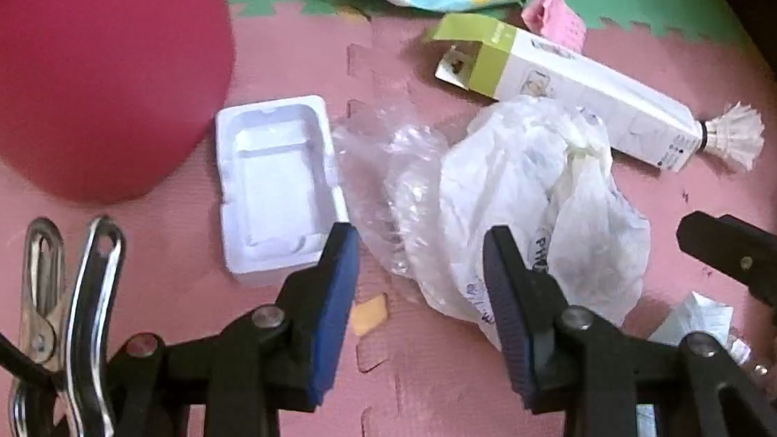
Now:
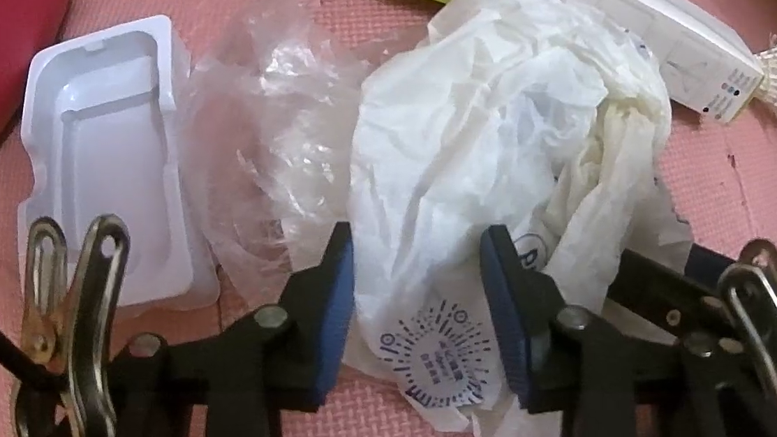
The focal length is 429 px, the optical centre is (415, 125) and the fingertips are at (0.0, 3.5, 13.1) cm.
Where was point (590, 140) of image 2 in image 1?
[567, 178]
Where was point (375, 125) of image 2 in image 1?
[450, 178]
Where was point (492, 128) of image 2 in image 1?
[509, 171]
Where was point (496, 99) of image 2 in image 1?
[508, 157]
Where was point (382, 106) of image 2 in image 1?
[452, 168]
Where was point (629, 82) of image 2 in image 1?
[579, 140]
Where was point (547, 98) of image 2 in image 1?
[534, 153]
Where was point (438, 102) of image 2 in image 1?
[479, 164]
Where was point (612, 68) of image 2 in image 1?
[567, 133]
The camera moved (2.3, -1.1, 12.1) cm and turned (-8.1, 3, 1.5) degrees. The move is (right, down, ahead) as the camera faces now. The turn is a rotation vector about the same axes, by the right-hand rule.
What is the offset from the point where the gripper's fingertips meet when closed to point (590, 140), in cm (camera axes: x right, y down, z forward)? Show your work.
Match in image 1: (567, 178)
Lens distortion: too large to triangulate
Estimated depth: about 12.5 cm
Right of the camera: about 5.4 cm
Down from the camera: about 0.5 cm
From the fingertips = (right, down, depth) - fingertips = (5.4, 0.5, 12.5) - (0.0, 3.5, 13.1) = (5.4, -3.0, -0.6) cm
Between the fingers? no
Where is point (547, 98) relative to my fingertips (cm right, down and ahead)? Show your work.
Match in image 1: (534, 153)
Lens distortion: too large to triangulate
Estimated depth: about 12.2 cm
Right of the camera = (x - centre x) * depth / focal length = (547 - 415) * 12.2 / 429 = 3.8 cm
Down from the camera = (y - centre y) * depth / focal length = (98 - 125) * 12.2 / 429 = -0.8 cm
From the fingertips = (right, down, depth) - fingertips = (3.8, -0.8, 12.2) - (0.0, 3.5, 13.1) = (3.8, -4.3, -0.9) cm
Between the fingers? no
